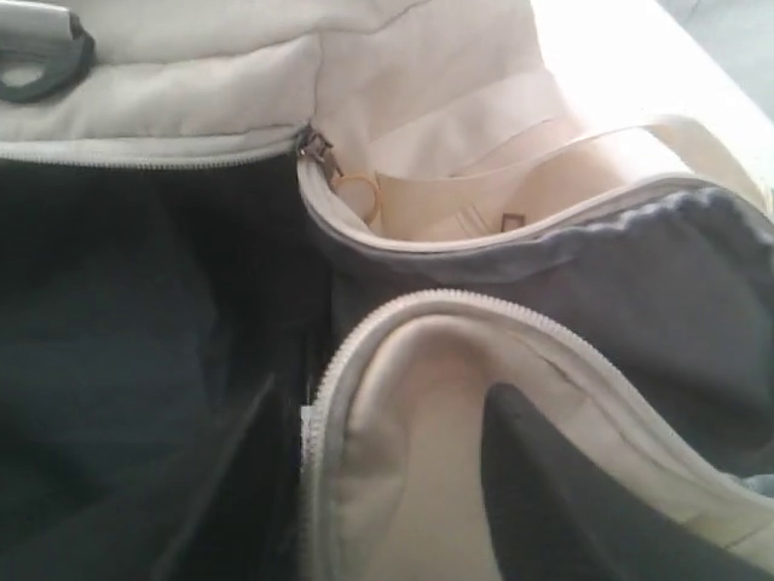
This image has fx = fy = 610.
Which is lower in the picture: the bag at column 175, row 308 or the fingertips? The fingertips
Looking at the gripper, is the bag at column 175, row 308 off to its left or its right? Left
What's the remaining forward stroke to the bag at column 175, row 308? About 146 mm
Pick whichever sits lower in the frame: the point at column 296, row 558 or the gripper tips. The point at column 296, row 558
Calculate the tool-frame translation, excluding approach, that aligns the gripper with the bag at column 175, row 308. Left: 90 mm; down: 40 mm
